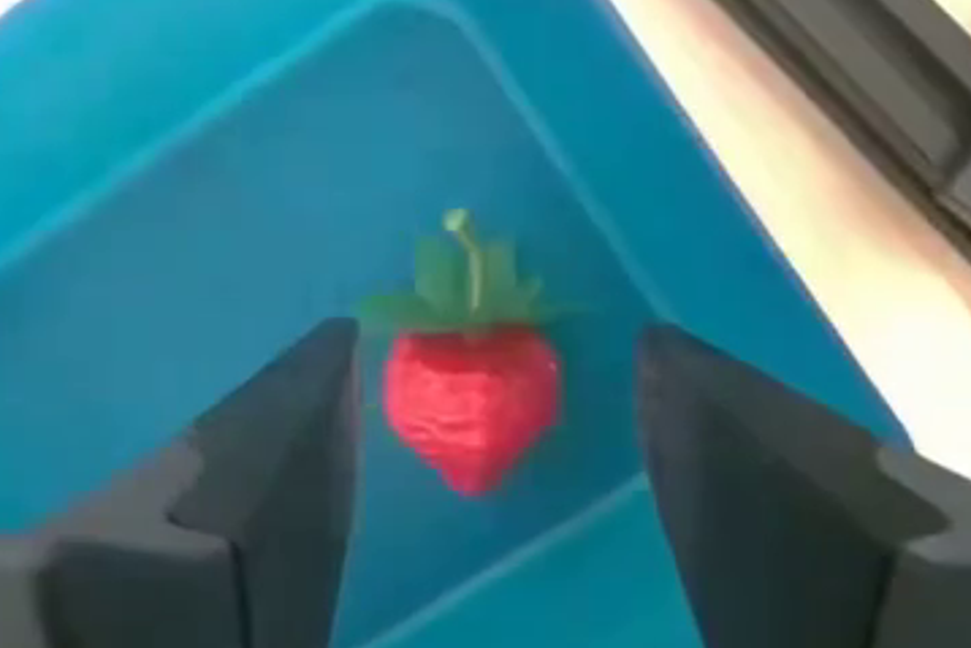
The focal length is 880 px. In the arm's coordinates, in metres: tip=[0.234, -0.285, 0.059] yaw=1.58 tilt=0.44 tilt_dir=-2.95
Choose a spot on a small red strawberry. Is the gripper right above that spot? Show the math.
Small red strawberry: at (473, 372)
Going straight down, the gripper lands at: (493, 362)
Gap right in the image ≈ -0.004 m
Gap up in the image ≈ -0.002 m
Image right, in the arm's axes = (cos(yaw), sin(yaw)) = (cos(1.58), sin(1.58)) = (-0.009, 1.000)
Image up, in the arm's axes = (-sin(yaw), cos(yaw)) = (-1.000, -0.009)
Move = gap right · image right + gap up · image up = -0.004 · (-0.009, 1.000) + (-0.002) · (-1.000, -0.009) = (0.002, -0.004) m
Target = tip + move = (0.234, -0.285) + (0.002, -0.004) = (0.236, -0.289) m
Length of the move = √(0.002² + (-0.004)²) = 0.004 m
Lined up (within 0.02 m)? 0.004 < 0.02, so yes
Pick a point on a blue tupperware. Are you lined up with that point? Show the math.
Blue tupperware: at (326, 61)
Going straight down, the gripper lands at: (493, 362)
Gap right in the image ≈ -0.034 m
Gap up in the image ≈ 0.060 m
Image right, in the arm's axes = (cos(yaw), sin(yaw)) = (cos(1.58), sin(1.58)) = (-0.009, 1.000)
Image up, in the arm's axes = (-sin(yaw), cos(yaw)) = (-1.000, -0.009)
Move = gap right · image right + gap up · image up = -0.034 · (-0.009, 1.000) + 0.060 · (-1.000, -0.009) = (-0.060, -0.035) m
Target = tip + move = (0.234, -0.285) + (-0.060, -0.035) = (0.174, -0.320) m
Length of the move = √((-0.060)² + (-0.035)²) = 0.069 m
Lined up (within 0.02 m)? 0.069 ≥ 0.02, so no
